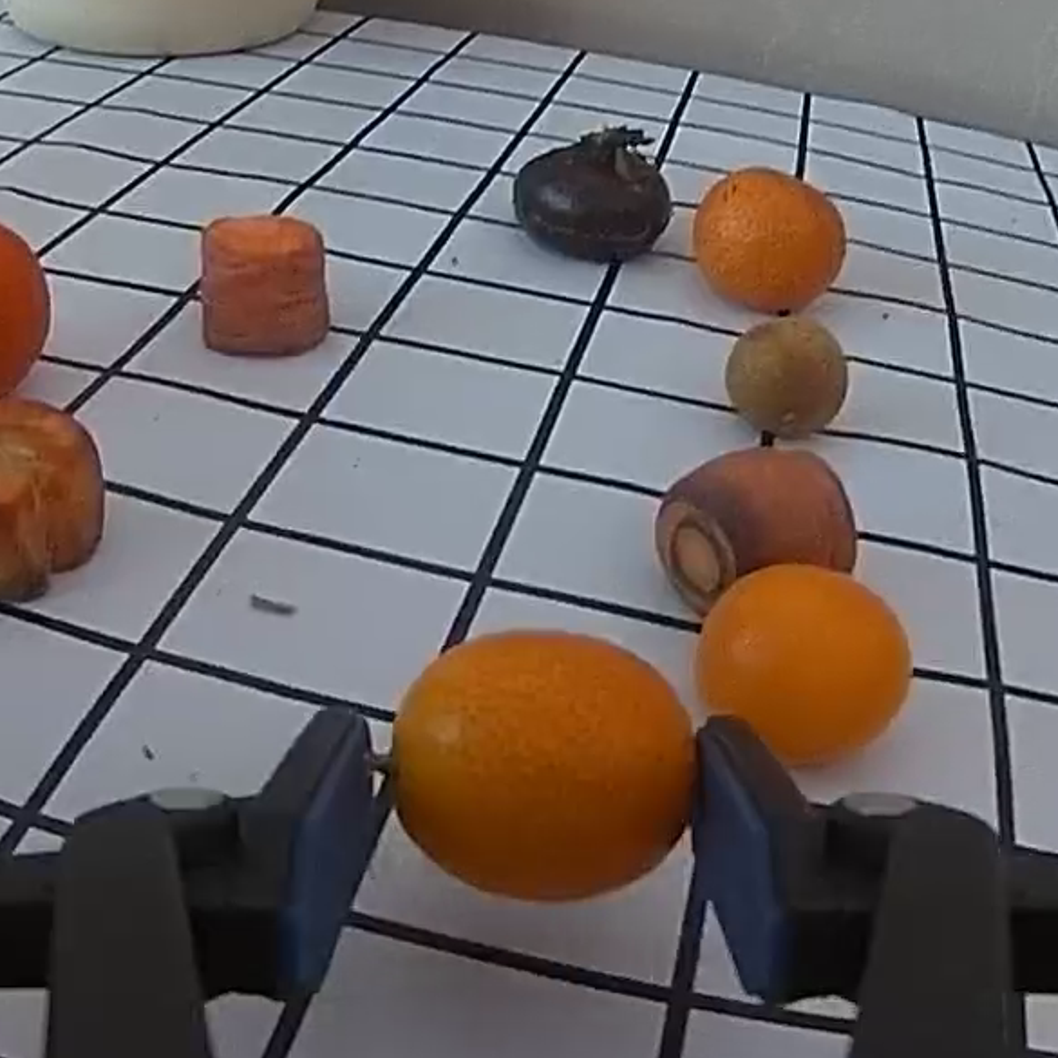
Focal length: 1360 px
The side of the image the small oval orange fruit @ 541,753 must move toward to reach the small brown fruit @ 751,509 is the right.
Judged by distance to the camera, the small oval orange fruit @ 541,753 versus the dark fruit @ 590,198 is closer.
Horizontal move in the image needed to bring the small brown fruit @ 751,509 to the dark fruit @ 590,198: left.
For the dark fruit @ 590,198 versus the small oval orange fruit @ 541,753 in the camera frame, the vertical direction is up.
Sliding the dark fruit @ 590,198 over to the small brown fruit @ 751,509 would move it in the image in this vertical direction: down.
